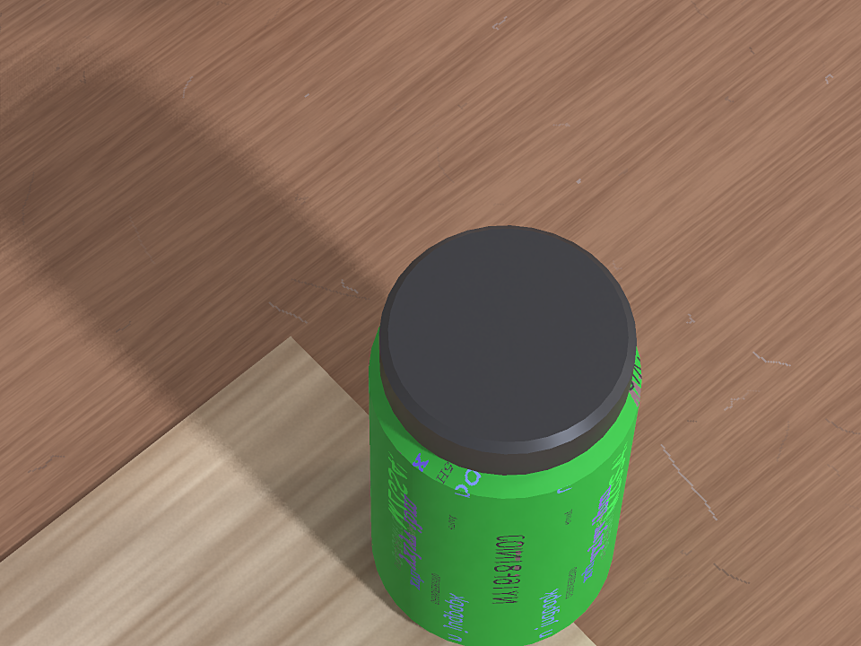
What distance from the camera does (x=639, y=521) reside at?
0.74 meters

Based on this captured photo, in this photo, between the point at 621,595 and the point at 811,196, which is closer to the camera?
the point at 621,595

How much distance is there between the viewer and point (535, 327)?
2.081 ft

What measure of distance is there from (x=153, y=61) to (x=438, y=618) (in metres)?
0.20

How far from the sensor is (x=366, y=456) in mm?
750

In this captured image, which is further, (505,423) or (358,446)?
(358,446)

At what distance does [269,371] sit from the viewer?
761mm

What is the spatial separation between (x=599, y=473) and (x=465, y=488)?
32 millimetres

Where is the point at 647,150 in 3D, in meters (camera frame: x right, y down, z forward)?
(0.061, -0.048, 0.796)

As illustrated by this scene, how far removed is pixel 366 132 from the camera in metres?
0.80

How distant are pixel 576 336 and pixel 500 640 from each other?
0.11 metres

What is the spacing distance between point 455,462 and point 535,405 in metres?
0.02

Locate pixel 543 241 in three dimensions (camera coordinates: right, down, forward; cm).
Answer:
(2.5, -1.8, 64.5)

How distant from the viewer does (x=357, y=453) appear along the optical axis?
0.75 metres

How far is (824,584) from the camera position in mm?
736

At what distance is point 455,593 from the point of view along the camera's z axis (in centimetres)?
69.1

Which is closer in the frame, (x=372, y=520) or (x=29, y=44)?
(x=372, y=520)
